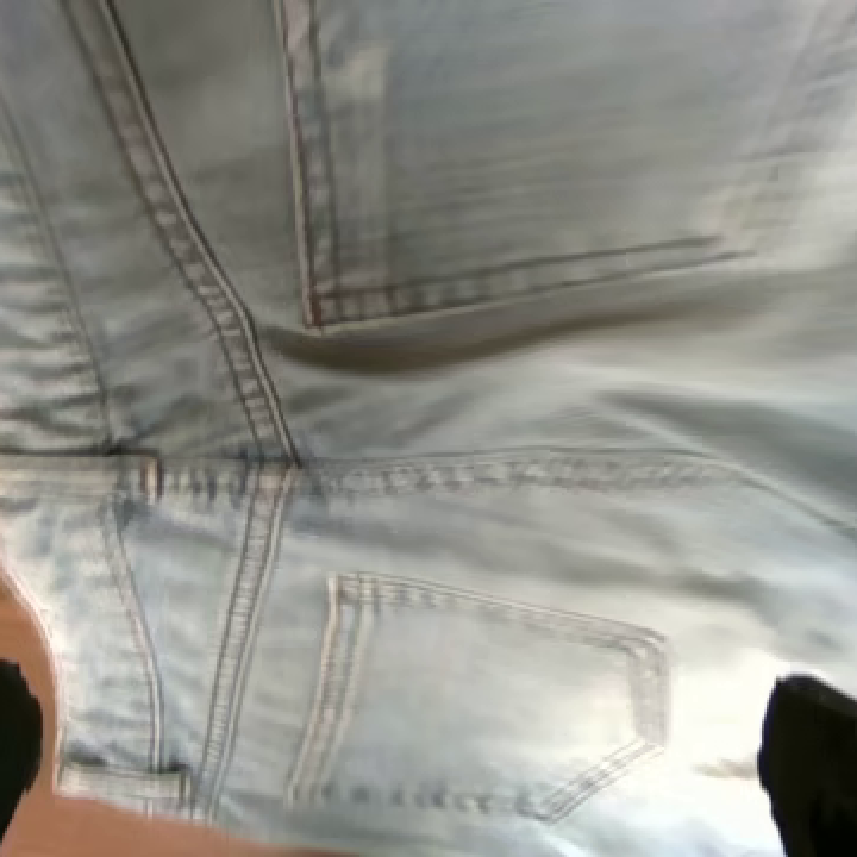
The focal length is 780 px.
gripper-frame vertical shift to the denim near (x=548, y=343) ... 3 mm up.
the denim near (x=548, y=343) sideways distance from gripper ... 40 mm right.
gripper approach offset of the denim near (x=548, y=343) ... 124 mm.
